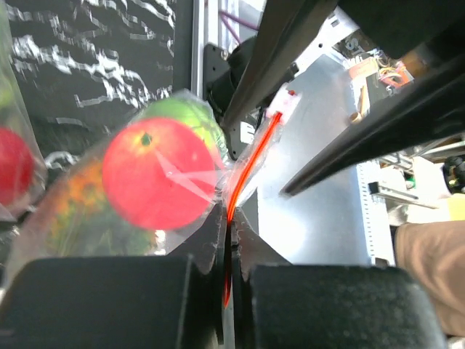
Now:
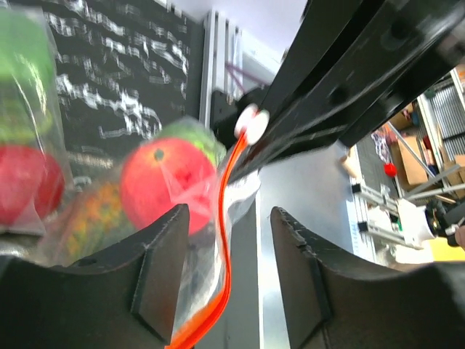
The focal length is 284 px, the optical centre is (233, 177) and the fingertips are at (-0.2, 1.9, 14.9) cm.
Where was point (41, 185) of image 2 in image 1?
[2, 166]
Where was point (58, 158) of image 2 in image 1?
[22, 135]
